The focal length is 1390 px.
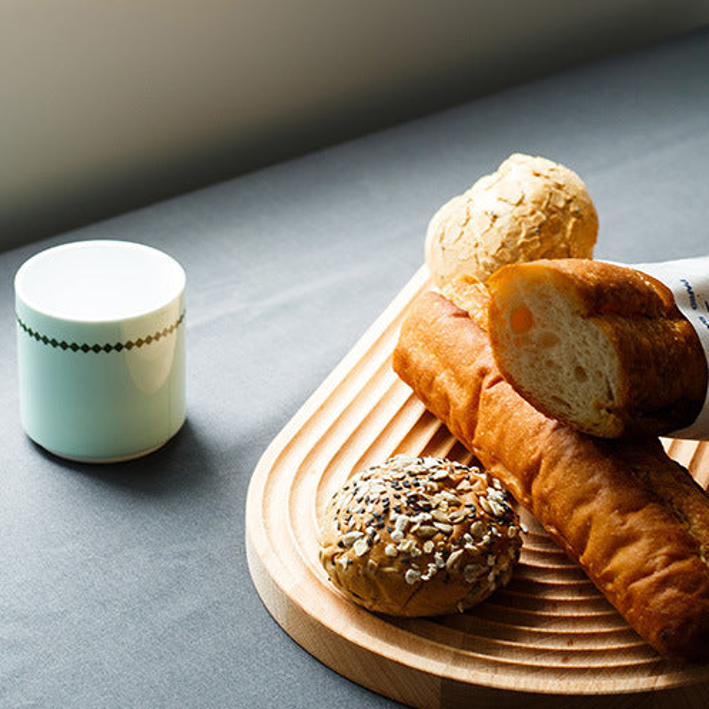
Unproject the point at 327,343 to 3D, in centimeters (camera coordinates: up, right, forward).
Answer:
(1, -2, 114)

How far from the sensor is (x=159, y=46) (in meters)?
1.37

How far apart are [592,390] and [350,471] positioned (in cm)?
18

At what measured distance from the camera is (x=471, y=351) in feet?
3.15

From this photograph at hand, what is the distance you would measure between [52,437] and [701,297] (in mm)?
452

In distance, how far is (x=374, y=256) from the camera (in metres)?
1.26

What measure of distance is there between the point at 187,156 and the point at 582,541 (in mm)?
763

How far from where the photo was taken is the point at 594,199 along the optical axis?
135cm

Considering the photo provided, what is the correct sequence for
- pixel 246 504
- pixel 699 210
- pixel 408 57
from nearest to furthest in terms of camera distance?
pixel 246 504, pixel 699 210, pixel 408 57

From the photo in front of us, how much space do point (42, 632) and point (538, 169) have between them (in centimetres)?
50

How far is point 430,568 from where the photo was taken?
0.79 m

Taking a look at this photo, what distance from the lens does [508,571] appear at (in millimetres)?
822

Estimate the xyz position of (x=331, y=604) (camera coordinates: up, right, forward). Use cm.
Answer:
(-15, -1, 82)

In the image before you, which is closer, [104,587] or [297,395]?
[104,587]

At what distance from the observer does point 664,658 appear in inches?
30.7

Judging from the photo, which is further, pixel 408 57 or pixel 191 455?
pixel 408 57

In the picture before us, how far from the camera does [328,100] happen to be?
153 cm

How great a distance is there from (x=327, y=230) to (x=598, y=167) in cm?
30

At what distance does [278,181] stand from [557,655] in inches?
27.7

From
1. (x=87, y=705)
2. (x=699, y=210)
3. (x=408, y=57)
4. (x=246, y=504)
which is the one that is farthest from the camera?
(x=408, y=57)

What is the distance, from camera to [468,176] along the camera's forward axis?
1377mm

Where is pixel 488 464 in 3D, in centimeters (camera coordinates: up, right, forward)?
(-7, 9, 92)

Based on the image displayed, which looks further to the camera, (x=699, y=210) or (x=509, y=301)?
(x=699, y=210)
